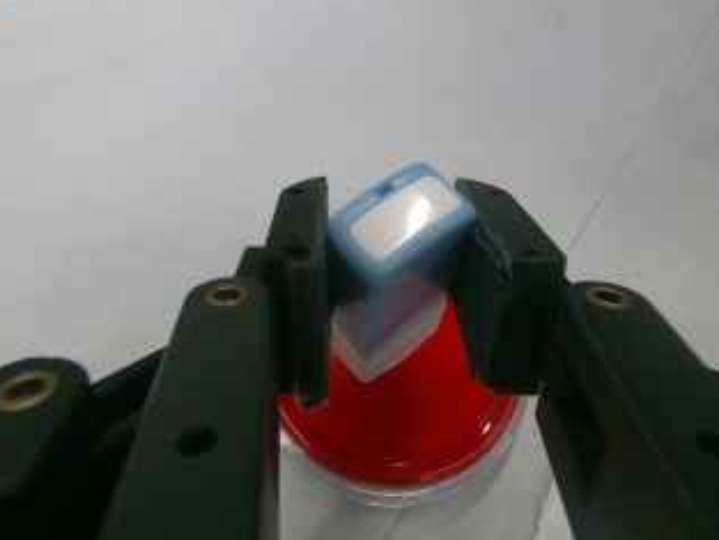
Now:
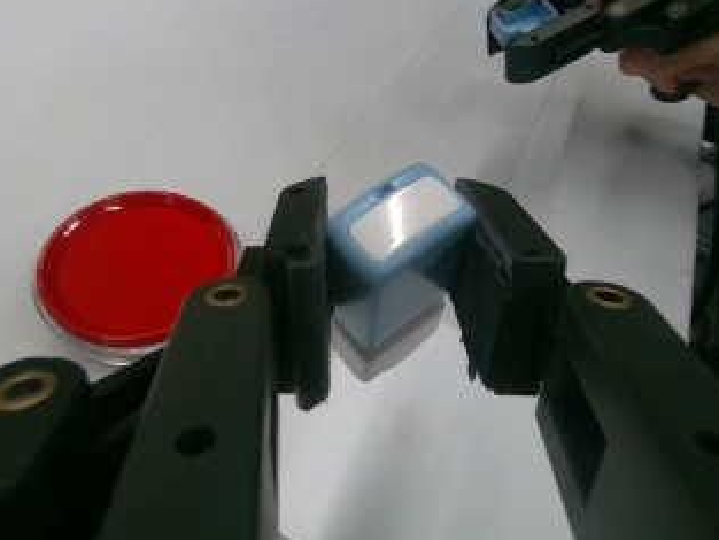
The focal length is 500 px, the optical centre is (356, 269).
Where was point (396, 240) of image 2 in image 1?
moved
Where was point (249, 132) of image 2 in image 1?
[489, 159]
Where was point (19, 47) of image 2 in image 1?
[215, 35]
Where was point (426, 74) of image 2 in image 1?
[701, 92]
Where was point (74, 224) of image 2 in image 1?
hidden
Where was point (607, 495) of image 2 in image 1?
on the gripper
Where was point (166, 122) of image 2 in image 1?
[386, 139]
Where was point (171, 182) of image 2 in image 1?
hidden
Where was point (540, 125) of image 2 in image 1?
out of view
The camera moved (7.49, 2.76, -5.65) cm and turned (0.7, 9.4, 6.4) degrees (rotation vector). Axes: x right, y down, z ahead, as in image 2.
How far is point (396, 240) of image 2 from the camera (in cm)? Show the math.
In image 1: it moved, so can't triangulate
Depth ≈ 8.7 cm
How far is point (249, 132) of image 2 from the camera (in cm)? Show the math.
In image 1: (489, 159)
Lens distortion: small
With the camera's turn undone = (489, 159) rotated by (-0.7, -9.4, -6.4) degrees = (392, 159)
Disparity in x = 392 − 249 = 143 px
Pixels from centre = 392 − 356 = 36 px
Depth = (focal length × move right − pixels from centre × move ahead) ÷ disparity = (500 × 7.49 − 36 × (-5.65)) ÷ 143 = (3745 − (-203.4)) ÷ 143 = 3948.4 ÷ 143 = 27.6 cm
